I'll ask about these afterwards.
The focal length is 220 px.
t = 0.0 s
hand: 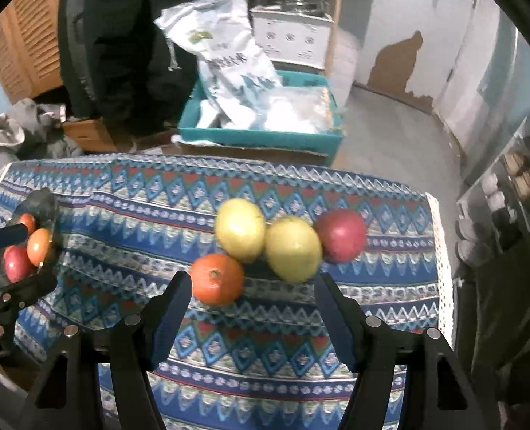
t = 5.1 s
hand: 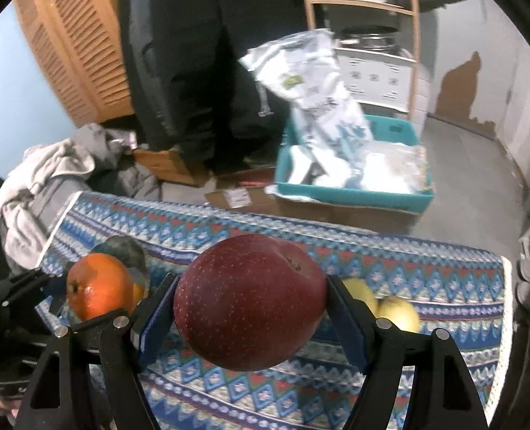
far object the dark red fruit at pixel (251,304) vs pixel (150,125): pixel (150,125)
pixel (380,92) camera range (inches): 19.3
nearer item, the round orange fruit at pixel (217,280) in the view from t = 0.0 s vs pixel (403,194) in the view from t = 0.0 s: round orange fruit at pixel (217,280) in the view from t = 0.0 s
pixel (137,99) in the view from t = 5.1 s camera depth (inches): 20.7
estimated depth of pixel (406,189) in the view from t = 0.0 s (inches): 12.8
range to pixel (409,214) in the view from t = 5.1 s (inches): 16.5
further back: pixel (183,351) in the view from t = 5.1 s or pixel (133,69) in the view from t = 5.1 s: pixel (133,69) in the view from t = 5.1 s
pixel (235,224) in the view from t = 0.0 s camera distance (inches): 9.9
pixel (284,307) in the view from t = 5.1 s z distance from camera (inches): 3.1
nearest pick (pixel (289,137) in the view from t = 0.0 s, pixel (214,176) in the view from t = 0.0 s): pixel (214,176) in the view from t = 0.0 s
